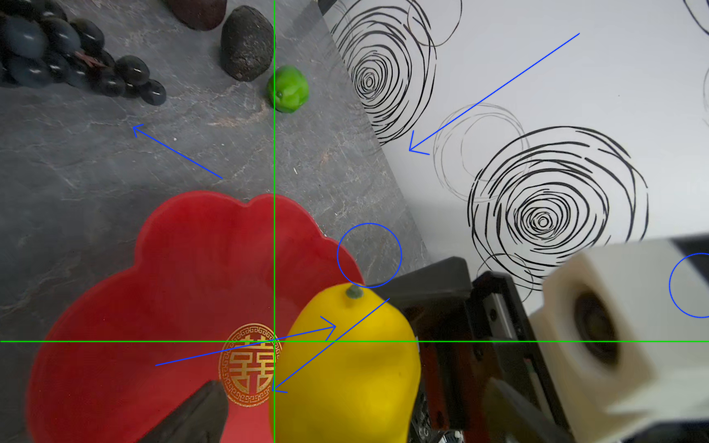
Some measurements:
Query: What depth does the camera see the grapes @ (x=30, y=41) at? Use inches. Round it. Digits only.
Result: 6
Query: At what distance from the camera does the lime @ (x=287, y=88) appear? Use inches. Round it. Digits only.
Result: 14
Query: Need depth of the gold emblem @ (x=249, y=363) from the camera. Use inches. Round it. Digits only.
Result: 9
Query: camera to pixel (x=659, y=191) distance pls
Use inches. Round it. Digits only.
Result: 20
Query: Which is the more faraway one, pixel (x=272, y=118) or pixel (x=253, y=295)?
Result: pixel (x=272, y=118)
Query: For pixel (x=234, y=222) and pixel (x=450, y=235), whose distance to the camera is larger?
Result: pixel (x=450, y=235)
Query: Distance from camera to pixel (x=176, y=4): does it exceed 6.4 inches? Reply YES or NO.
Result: YES
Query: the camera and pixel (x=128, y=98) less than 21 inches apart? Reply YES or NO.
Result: YES
